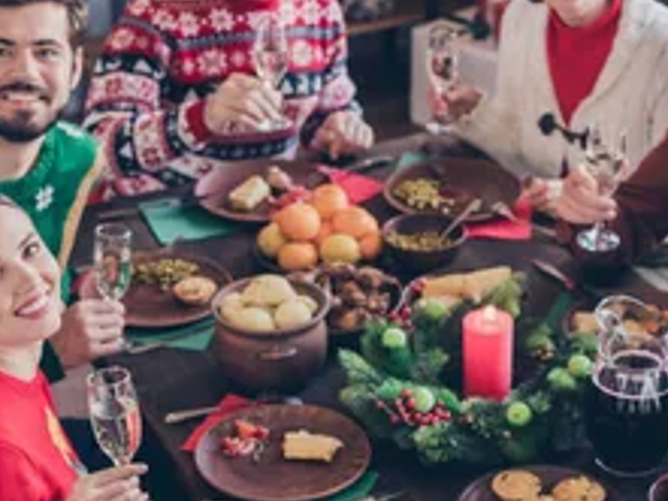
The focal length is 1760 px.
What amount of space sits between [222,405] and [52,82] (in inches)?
24.3

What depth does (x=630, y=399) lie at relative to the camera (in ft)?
7.80

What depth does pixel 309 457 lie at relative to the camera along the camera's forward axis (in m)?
2.49

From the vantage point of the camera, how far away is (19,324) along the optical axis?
2.31 metres

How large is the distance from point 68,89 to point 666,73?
1247 mm

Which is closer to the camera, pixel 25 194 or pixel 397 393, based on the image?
pixel 397 393

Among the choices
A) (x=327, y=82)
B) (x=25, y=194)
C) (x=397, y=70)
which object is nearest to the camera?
(x=25, y=194)

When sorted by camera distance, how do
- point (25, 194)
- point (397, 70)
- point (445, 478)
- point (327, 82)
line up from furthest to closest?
point (397, 70) → point (327, 82) → point (25, 194) → point (445, 478)

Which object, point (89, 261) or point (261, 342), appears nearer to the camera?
point (261, 342)

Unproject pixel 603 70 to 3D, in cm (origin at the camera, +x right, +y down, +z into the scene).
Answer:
(54, -36, 354)

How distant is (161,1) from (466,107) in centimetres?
76

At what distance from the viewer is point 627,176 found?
3252 millimetres

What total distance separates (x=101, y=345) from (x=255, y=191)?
599 mm

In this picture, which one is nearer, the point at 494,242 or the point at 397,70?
the point at 494,242

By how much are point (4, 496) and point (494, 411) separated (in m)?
0.71

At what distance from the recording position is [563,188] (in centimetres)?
300

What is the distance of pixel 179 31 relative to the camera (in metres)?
3.57

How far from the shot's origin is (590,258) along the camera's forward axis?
2.94m

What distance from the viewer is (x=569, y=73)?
3593 millimetres

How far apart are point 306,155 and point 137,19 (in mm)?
437

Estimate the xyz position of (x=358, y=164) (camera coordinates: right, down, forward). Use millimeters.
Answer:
(47, -167, 3457)

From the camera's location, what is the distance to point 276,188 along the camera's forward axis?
3.29 metres

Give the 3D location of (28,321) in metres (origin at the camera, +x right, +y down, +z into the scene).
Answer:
(-0.40, 0.09, 2.32)
